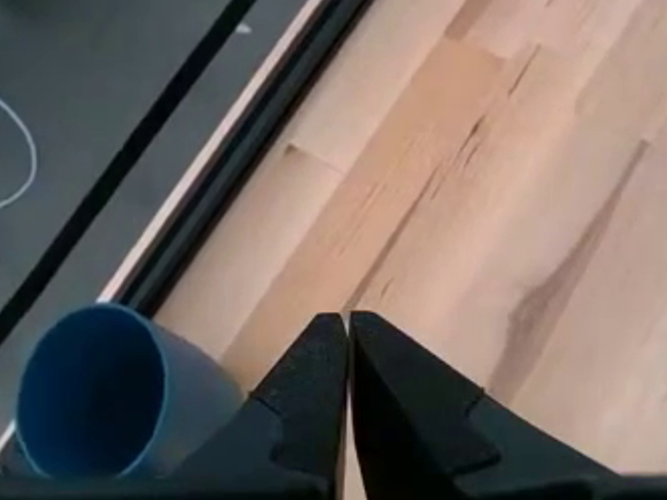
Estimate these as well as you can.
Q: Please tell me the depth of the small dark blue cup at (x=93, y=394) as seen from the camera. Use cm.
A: Looks like 31.9 cm.
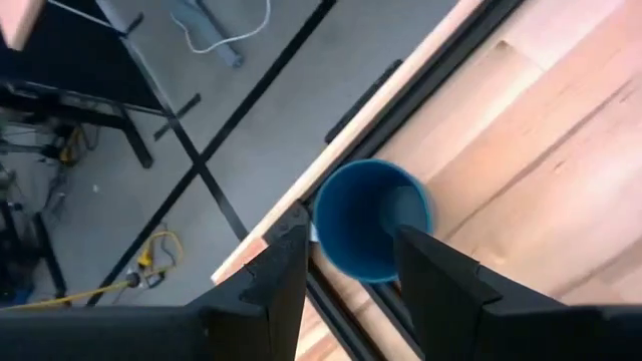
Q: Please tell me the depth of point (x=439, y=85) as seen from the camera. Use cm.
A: Looks like 28.5 cm.
